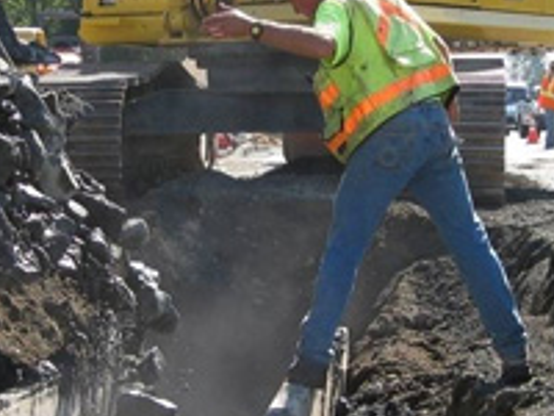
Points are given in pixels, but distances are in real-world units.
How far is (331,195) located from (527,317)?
384cm

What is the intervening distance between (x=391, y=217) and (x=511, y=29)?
3224 mm

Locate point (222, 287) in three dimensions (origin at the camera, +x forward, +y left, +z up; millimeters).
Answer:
(12529, 362, -529)

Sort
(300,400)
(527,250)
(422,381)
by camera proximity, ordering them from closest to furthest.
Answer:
(300,400) < (422,381) < (527,250)

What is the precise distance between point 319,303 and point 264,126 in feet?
23.4

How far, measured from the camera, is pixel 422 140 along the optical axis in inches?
283

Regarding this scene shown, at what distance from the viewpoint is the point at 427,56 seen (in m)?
7.30

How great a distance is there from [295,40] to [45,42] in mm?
20667

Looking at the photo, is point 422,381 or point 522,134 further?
point 522,134

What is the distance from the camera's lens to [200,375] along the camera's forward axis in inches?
460

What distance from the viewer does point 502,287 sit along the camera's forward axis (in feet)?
24.2

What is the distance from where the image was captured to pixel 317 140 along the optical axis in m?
16.6

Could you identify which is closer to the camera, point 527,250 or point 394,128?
point 394,128

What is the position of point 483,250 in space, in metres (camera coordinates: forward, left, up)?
(7.39, -0.80, -0.17)

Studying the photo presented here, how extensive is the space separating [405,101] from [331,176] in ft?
25.4

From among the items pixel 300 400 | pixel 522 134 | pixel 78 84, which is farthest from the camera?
pixel 522 134

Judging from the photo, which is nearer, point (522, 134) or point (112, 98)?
point (112, 98)

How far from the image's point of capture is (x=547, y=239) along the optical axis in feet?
36.9

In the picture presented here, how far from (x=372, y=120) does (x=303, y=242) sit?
6002 mm

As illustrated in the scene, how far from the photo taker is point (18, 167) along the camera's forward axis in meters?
7.22

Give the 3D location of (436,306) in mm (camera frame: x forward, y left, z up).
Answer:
(11061, -928, -576)

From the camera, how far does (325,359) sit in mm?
7197

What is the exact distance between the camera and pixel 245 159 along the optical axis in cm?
2641
